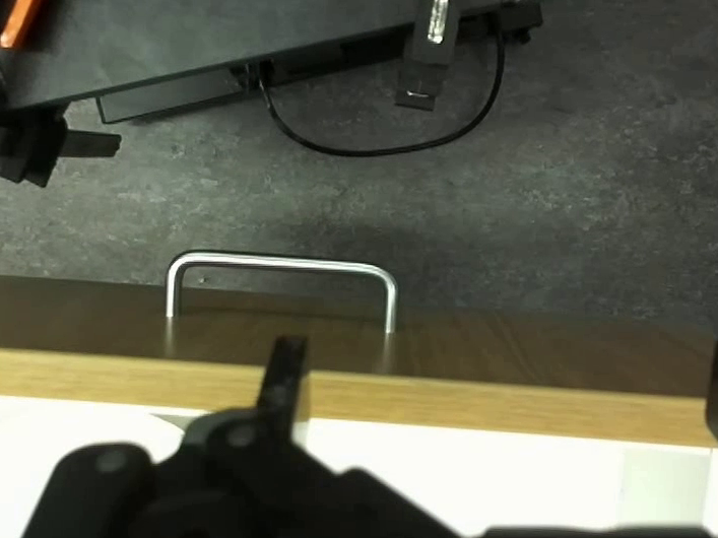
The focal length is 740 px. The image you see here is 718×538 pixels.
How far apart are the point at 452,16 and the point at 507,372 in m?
0.146

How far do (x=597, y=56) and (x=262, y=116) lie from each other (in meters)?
0.483

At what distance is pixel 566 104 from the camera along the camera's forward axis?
1056 millimetres

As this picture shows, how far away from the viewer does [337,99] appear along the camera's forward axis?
1.074 metres

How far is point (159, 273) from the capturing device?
1138 mm

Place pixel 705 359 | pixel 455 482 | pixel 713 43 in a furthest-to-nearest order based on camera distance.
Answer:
pixel 713 43
pixel 455 482
pixel 705 359

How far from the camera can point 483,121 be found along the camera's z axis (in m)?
1.065

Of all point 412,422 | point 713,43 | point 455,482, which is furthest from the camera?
point 713,43

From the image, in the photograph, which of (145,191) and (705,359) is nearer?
(705,359)

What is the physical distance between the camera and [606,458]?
0.393m

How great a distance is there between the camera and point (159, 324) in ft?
1.113

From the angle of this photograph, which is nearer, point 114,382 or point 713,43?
point 114,382

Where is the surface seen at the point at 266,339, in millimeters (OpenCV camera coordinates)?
(-40, 30, 321)

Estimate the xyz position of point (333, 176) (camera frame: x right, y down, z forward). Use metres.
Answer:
(-0.037, -0.136, 1.093)

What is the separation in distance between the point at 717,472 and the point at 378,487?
0.255 metres

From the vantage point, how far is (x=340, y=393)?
281 millimetres

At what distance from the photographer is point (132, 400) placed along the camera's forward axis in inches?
11.09

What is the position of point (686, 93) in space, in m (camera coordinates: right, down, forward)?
(0.459, -0.246, 1.047)

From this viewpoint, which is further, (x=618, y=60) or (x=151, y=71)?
(x=618, y=60)

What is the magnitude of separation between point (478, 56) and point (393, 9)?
75.2cm

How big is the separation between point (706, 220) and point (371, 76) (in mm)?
523

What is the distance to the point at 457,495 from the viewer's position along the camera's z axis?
403 mm

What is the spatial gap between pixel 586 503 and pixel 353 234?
73.8 cm
